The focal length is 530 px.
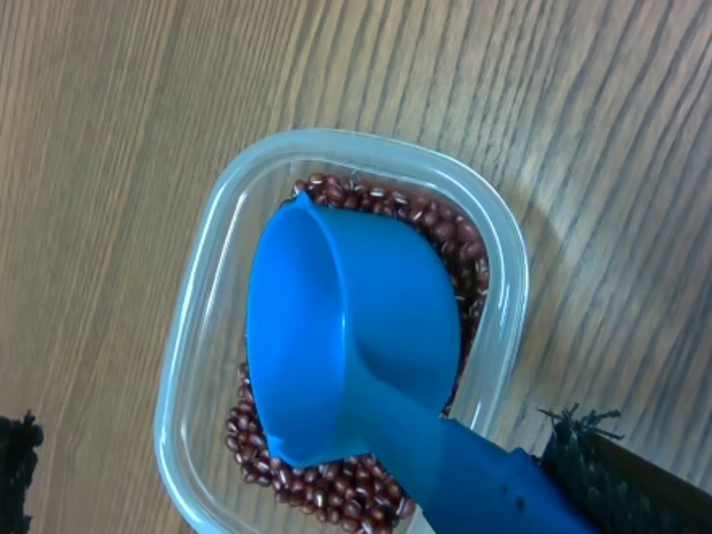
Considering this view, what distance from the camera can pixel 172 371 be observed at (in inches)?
7.93

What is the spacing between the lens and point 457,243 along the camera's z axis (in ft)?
0.63

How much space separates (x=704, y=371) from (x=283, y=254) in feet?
0.52

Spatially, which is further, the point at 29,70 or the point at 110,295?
the point at 29,70

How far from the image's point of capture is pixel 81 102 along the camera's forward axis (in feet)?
1.02

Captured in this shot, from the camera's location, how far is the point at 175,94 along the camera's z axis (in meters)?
0.28

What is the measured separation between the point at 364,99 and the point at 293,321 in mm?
112

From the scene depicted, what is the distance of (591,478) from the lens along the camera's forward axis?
0.09 meters

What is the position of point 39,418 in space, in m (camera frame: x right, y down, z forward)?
(-0.210, 0.101, 0.327)

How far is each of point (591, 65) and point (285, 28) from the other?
0.14 m

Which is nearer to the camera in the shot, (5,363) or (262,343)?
(262,343)

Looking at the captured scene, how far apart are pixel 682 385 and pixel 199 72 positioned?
26.4 cm

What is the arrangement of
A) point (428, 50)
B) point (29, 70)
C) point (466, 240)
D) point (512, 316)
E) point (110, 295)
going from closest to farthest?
1. point (512, 316)
2. point (466, 240)
3. point (428, 50)
4. point (110, 295)
5. point (29, 70)

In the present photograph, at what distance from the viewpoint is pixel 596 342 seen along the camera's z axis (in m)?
0.22

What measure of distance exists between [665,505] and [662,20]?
7.71 inches

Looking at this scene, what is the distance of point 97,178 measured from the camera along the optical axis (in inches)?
12.05

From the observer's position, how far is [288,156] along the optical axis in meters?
0.18

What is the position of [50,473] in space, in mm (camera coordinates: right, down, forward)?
(-201, 136, 325)

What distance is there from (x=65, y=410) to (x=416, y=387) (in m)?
0.26

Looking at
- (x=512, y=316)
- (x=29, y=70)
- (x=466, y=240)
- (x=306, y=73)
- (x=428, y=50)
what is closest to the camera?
(x=512, y=316)

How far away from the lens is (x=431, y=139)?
0.24m

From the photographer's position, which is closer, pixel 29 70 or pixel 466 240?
pixel 466 240

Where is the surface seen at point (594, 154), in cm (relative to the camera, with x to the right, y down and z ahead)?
(9.2, -4.4, 21.5)
